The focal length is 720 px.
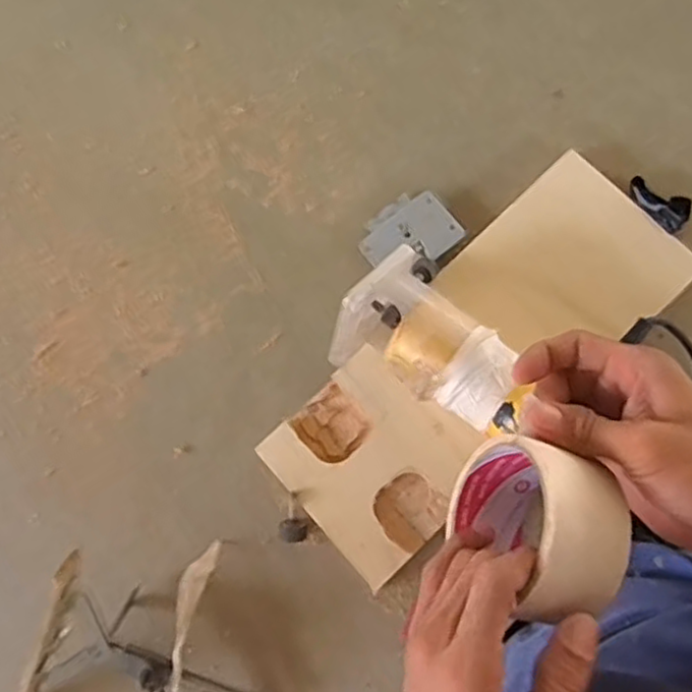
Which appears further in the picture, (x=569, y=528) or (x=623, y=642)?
(x=623, y=642)

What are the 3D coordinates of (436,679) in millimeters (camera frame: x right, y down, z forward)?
(40, 148, 329)

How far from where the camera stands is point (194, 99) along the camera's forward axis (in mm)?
686

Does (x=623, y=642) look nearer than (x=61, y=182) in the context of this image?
Yes

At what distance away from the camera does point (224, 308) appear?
0.654m

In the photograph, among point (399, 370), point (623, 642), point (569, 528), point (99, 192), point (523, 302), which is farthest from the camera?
point (99, 192)

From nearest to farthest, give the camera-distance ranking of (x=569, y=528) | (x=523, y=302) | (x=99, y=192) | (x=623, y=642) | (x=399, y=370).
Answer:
1. (x=569, y=528)
2. (x=623, y=642)
3. (x=399, y=370)
4. (x=523, y=302)
5. (x=99, y=192)

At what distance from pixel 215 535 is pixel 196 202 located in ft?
0.988

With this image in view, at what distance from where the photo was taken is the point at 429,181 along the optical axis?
0.643 metres

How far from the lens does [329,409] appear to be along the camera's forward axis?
2.017ft

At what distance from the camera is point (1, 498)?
0.647 m

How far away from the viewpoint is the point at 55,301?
0.677 metres

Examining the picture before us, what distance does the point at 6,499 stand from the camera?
2.121 feet

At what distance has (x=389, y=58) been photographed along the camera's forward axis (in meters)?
0.667

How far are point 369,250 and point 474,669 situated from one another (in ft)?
1.248

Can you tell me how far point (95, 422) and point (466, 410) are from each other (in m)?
0.333

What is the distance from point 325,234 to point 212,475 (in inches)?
9.17

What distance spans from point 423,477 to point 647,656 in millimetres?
223

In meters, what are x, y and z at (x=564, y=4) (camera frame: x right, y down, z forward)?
(0.206, -0.323, 0.654)

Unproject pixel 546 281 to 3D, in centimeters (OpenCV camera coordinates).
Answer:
(16.9, -5.4, 59.4)

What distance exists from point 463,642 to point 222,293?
0.412m

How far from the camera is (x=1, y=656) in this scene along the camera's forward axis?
61.9 cm
